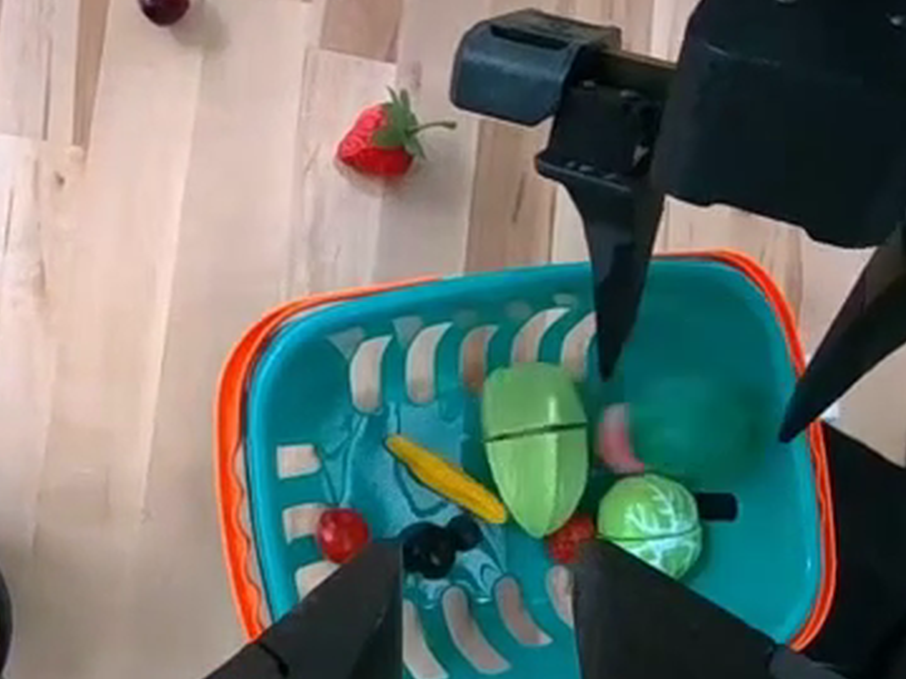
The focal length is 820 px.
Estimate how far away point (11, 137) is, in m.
0.359
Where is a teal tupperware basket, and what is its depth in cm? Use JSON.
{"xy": [486, 647], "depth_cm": 36.4}
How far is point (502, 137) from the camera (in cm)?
40.8
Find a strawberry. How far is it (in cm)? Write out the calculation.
Pixel: (381, 147)
Edges: (354, 170), (415, 113)
Size in the image = sqrt((415 - 354)**2 + (170 - 113)**2) = 83 px
True size ~ 3.8 cm
Distance = focal length * true size / size in the image = 820 * 3.8 / 83 = 37.5 cm
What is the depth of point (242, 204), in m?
0.379
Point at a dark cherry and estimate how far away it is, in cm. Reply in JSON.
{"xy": [426, 541], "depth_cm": 37.6}
